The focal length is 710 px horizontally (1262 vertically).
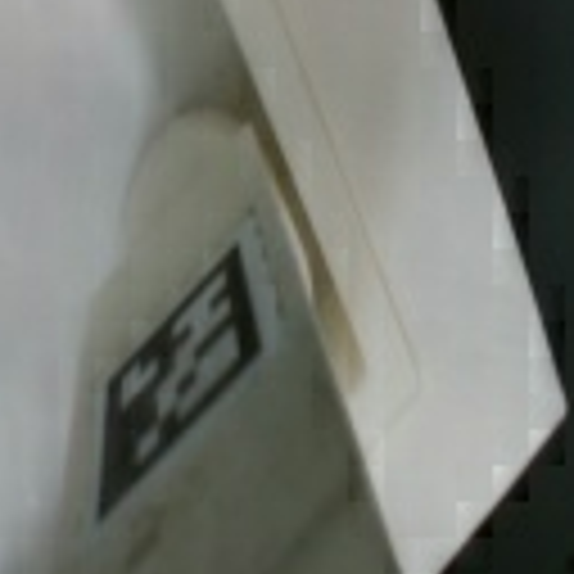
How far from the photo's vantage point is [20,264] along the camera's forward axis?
132 mm

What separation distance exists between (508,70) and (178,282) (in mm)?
89

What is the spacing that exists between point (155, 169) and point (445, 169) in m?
0.050

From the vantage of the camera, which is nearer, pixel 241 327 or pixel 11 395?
pixel 241 327

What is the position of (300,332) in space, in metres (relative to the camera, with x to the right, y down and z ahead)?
(0.001, 0.003, 0.071)

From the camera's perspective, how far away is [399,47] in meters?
0.113

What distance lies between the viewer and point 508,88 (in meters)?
0.149

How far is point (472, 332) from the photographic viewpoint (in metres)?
0.125

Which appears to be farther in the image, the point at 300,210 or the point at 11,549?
the point at 11,549

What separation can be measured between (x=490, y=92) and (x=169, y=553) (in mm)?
106

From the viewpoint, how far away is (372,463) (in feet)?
0.411

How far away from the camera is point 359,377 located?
0.122 m

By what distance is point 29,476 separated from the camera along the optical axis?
0.141 metres

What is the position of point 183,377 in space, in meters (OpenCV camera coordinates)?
(-0.012, 0.006, 0.079)

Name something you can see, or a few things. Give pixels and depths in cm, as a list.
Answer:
- leg (196,377): 7.7 cm

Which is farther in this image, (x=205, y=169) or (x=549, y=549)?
(x=549, y=549)

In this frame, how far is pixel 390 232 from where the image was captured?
11.8 centimetres
